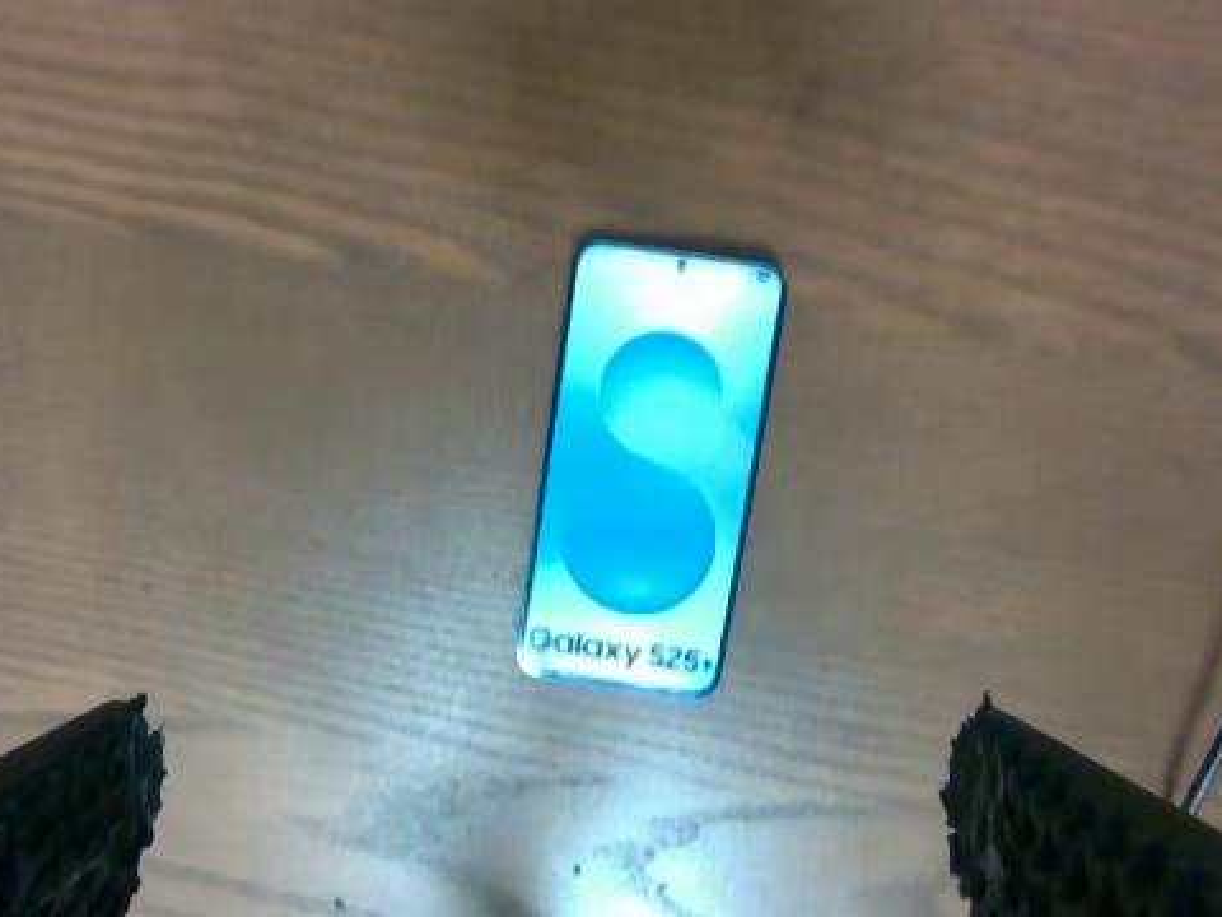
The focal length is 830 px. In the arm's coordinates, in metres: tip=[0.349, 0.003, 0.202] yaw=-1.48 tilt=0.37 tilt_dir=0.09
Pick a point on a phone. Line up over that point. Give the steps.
Phone: pixel (653, 469)
Spot straight below the gripper: (555, 504)
Error right in the picture ≈ 0.034 m
Error up in the picture ≈ 0.013 m
Picture right, in the arm's axes = (cos(yaw), sin(yaw)) = (cos(-1.48), sin(-1.48)) = (0.091, -0.996)
Picture up, in the arm's axes = (-sin(yaw), cos(yaw)) = (0.996, 0.091)
Move = error right × picture right + error up × picture up = 0.034 × (0.091, -0.996) + 0.013 × (0.996, 0.091) = (0.016, -0.033) m
Target = tip + move = (0.349, 0.003) + (0.016, -0.033) = (0.365, -0.030) m
Distance to move = √(0.016² + (-0.033)²) = 0.037 m
Lined up before the move (within 0.02 m)? 0.037 ≥ 0.02, so no
